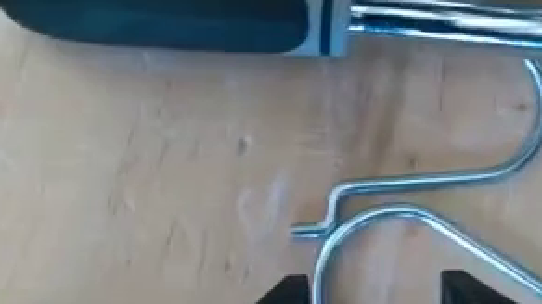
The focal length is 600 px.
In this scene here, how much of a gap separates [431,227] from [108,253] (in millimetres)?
76

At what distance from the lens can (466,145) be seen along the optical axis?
144mm

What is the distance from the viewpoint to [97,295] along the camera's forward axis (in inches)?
5.53

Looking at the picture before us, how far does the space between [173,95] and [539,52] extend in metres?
0.087

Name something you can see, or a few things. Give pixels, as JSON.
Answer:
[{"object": "wire hook", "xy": [492, 258]}]

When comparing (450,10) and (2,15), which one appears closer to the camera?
(450,10)

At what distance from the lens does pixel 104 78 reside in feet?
0.506

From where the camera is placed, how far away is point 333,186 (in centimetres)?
14.3

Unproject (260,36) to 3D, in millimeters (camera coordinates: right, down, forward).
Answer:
(-2, -25, 137)

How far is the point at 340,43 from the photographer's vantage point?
137 millimetres

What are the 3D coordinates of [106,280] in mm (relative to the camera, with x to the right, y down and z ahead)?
(-38, 30, 141)

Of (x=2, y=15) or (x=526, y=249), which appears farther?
(x=2, y=15)

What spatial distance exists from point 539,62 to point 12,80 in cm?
13.1

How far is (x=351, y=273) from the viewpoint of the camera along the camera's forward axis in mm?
138

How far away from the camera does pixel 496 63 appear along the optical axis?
148mm

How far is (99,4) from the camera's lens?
141mm

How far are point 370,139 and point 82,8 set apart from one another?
7.3cm

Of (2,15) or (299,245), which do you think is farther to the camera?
(2,15)
